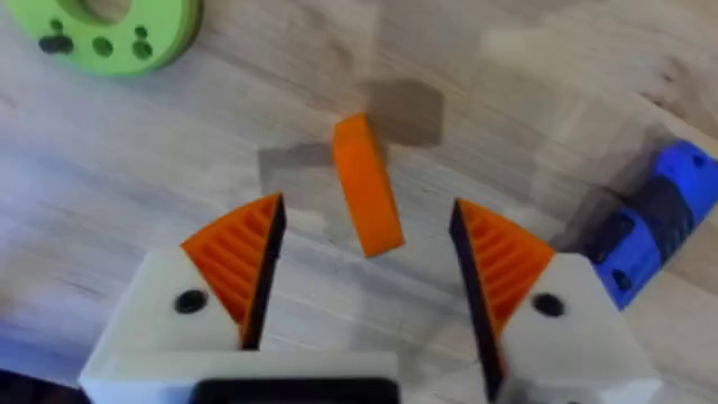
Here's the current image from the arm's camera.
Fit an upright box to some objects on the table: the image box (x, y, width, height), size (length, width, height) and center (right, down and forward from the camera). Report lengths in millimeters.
1. orange plastic block: [333, 114, 71, 143], [44, 22, 88], [3, -17, 216] mm

